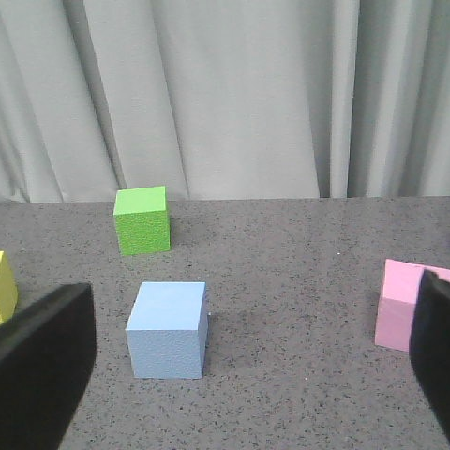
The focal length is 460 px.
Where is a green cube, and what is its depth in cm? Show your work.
Location: (142, 216)
Opposite edges: (138, 189), (145, 252)
Size in the image = sqrt((145 - 138)^2 + (252 - 189)^2) = 63 px
Physical size: about 8.0 cm
Distance = focal length * physical size / size in the image = 460 * 8.0 / 63 = 58.4 cm
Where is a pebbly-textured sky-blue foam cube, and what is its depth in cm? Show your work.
Location: (167, 327)
Opposite edges: (167, 282), (167, 378)
Size in the image = 378 - 282 = 96 px
Physical size: about 8.3 cm
Distance = focal length * physical size / size in the image = 460 * 8.3 / 96 = 39.8 cm
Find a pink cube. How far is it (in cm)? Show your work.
Location: (402, 277)
Opposite edges: (406, 351), (421, 264)
Size in the image = sqrt((421 - 406)^2 + (351 - 264)^2) = 88 px
Physical size: about 8.3 cm
Distance = focal length * physical size / size in the image = 460 * 8.3 / 88 = 43.4 cm
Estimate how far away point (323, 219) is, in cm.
63.7
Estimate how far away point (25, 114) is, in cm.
63.8
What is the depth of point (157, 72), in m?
0.594
